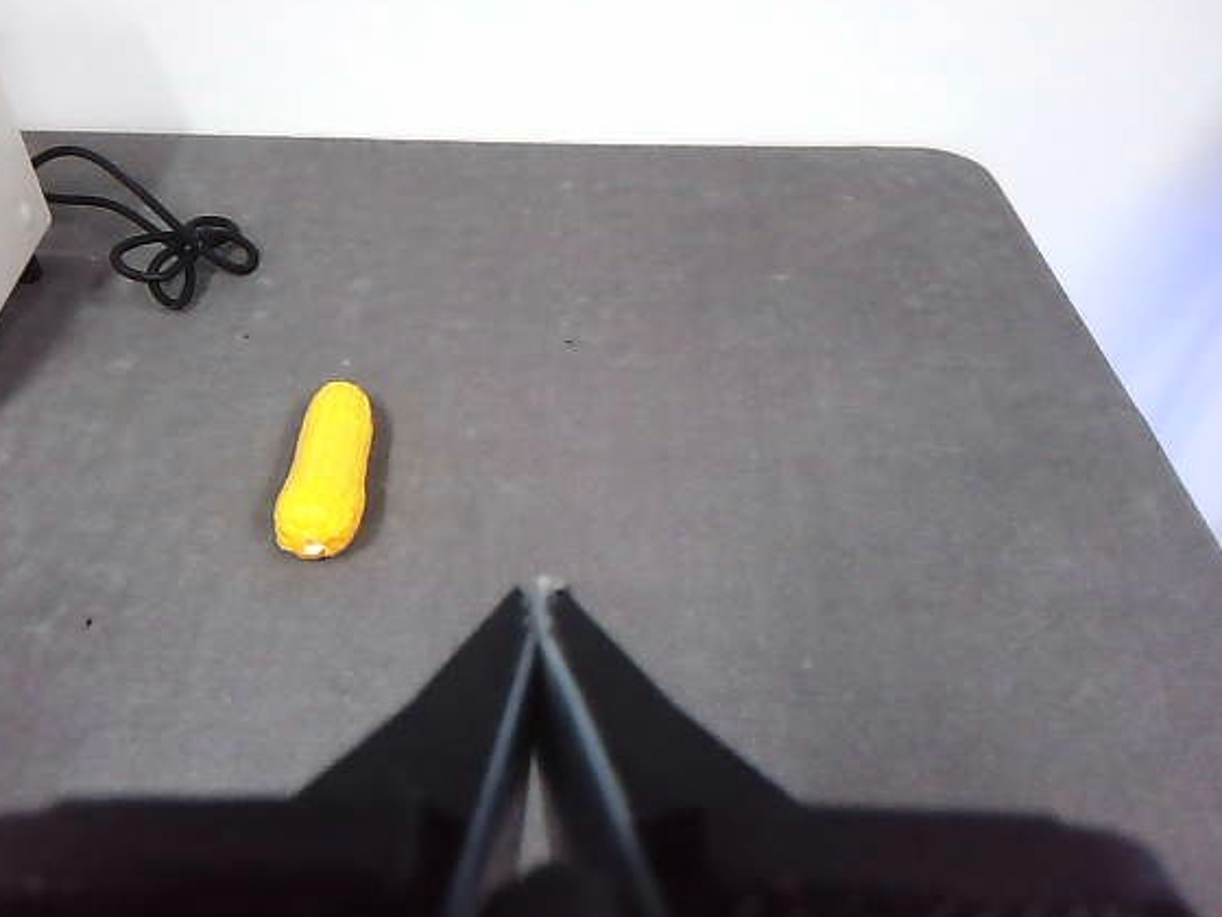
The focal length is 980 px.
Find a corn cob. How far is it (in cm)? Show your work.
Pixel: (326, 470)
Edge pixels: (291, 462), (370, 480)
Size in the image = sqrt((370 - 291)**2 + (480 - 462)**2) = 81 px
Physical size ~ 4.4 cm
Depth = focal length * physical size / size in the image = 980 * 4.4 / 81 = 53.2 cm
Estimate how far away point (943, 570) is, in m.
0.545
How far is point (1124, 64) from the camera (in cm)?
83.1
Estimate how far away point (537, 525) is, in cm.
56.1
